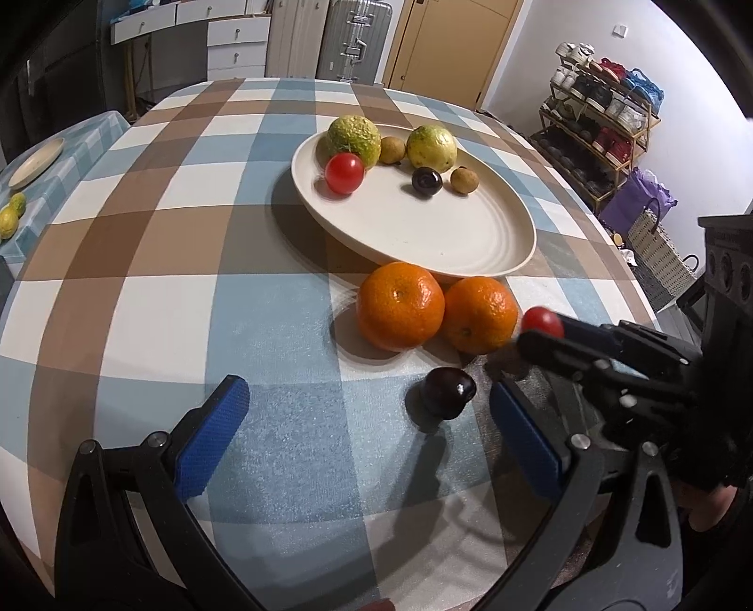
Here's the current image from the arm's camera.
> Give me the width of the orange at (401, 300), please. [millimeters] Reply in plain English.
The estimated width of the orange at (401, 300) is 43 mm.
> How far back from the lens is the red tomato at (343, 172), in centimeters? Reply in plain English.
From where the picture was taken, the red tomato at (343, 172) is about 20.3 cm away.
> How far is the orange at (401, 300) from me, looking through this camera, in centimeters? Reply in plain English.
Along the camera's viewing axis, the orange at (401, 300) is 13.2 cm out.
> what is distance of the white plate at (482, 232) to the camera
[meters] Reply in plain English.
The z-distance from the camera to the white plate at (482, 232) is 0.235 m.
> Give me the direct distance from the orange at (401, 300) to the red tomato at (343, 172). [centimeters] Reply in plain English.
distance from the orange at (401, 300) to the red tomato at (343, 172) is roughly 12.3 cm
